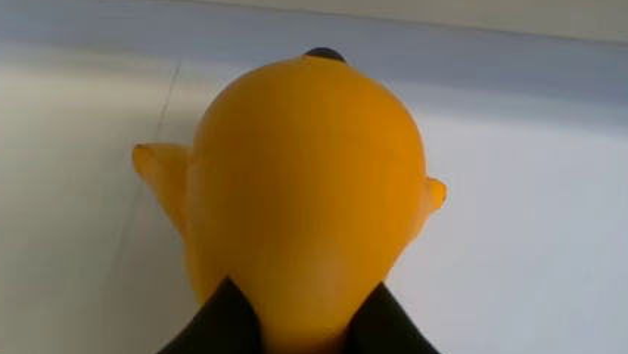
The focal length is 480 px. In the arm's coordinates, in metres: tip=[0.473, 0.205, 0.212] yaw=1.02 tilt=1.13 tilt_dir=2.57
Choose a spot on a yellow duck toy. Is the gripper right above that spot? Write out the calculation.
Yellow duck toy: at (298, 196)
Going straight down, the gripper lands at: (278, 308)
Error right in the picture ≈ 0.003 m
Error up in the picture ≈ 0.009 m
Picture right, in the arm's axes = (cos(yaw), sin(yaw)) = (cos(1.02), sin(1.02)) = (0.523, 0.852)
Picture up, in the arm's axes = (-sin(yaw), cos(yaw)) = (-0.852, 0.523)
Move = error right * picture right + error up * picture up = 0.003 * (0.523, 0.852) + 0.009 * (-0.852, 0.523) = (-0.006, 0.007) m
New position = tip + move = (0.473, 0.205) + (-0.006, 0.007) = (0.467, 0.212) m
Distance to move = sqrt((-0.006)^2 + 0.007^2) = 0.009 m
Lined up (within 0.02 m)? 0.009 < 0.02, so yes
